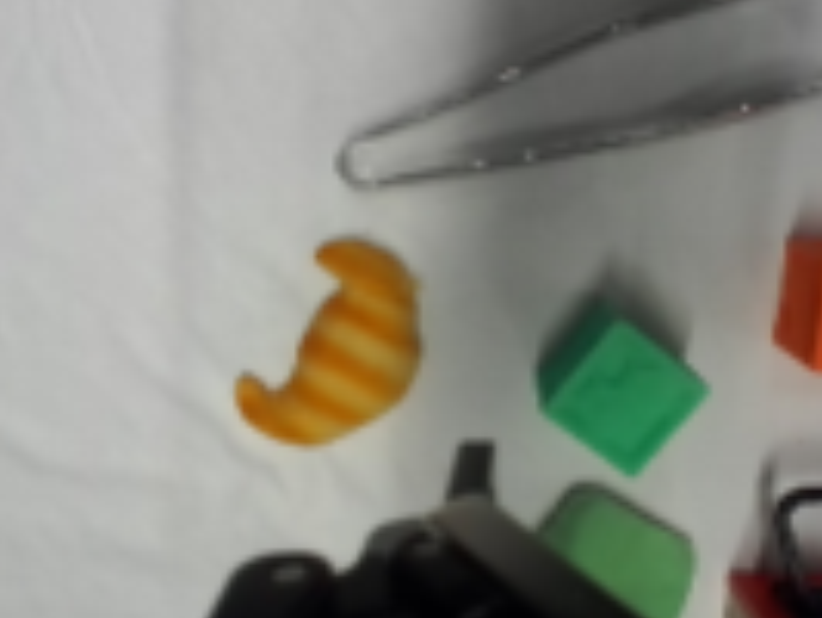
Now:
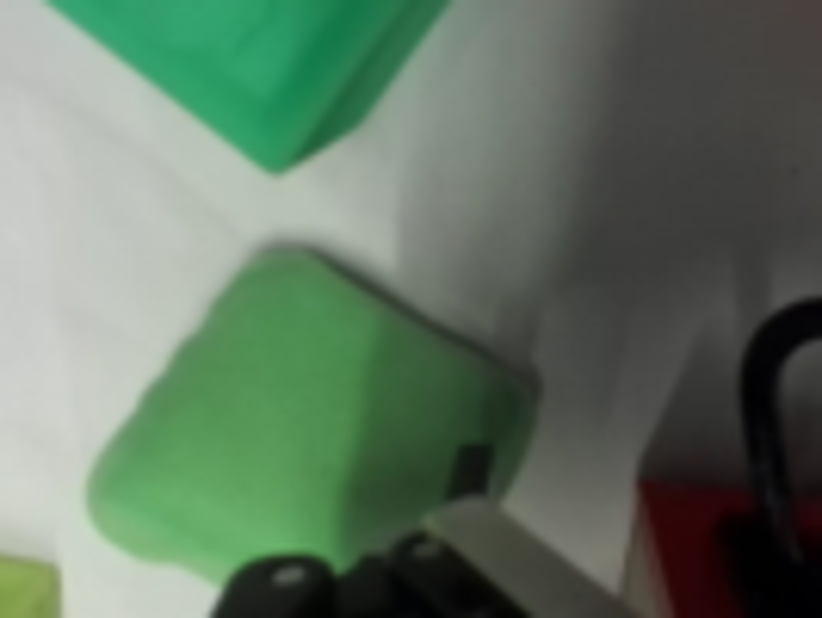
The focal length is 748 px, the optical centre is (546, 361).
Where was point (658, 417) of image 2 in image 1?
[745, 552]
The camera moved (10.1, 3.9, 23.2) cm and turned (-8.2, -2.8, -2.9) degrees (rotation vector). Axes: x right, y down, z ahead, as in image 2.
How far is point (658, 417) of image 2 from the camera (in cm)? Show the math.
In image 1: (745, 552)
Lens distortion: small
With the camera's turn undone = (745, 552) rotated by (8.2, 2.8, 2.9) degrees = (772, 454)
Shift in x = 772 − 658 = 114 px
Pixels from centre = 772 − 546 = 226 px
Depth = (focal length × move right − pixels from centre × move ahead) ÷ shift = (748 × 10.1 − 226 × 23.2) ÷ 114 = (7554.8 − 5243.2) ÷ 114 = 2311.6 ÷ 114 = 20.3 cm
